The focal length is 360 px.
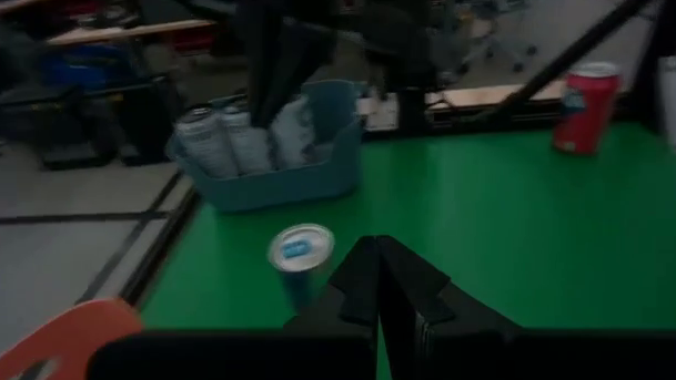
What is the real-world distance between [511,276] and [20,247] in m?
2.48

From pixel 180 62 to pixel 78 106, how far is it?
1575mm

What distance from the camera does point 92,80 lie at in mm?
2667

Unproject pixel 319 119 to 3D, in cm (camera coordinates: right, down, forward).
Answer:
(-3.3, -12.2, 61.8)

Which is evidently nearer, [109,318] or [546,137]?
[109,318]

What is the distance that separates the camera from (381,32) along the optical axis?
246 millimetres

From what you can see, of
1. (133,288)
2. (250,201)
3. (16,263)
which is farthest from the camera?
(16,263)

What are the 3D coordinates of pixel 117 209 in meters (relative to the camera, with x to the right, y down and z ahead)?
(-1.292, 0.117, 2.087)

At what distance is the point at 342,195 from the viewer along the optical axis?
54.9 cm

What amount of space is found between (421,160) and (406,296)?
539mm

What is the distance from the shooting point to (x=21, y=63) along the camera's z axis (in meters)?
2.70

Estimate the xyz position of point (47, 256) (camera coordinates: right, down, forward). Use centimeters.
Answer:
(-151.4, 34.7, 185.2)

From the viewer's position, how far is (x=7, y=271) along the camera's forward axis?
1.79 m

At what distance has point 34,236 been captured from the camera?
1996 mm

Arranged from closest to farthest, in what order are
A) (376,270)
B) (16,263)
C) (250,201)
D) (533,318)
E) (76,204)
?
1. (376,270)
2. (533,318)
3. (250,201)
4. (16,263)
5. (76,204)

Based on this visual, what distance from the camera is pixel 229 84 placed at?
130.93 inches

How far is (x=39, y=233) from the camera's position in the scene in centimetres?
201.8

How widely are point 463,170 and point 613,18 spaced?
0.30 meters

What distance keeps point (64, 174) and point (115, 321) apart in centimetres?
282.7

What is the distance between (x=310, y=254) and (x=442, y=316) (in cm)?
23.1

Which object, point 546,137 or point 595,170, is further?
point 546,137

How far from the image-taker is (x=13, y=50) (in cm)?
269.3

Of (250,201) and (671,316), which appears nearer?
(671,316)
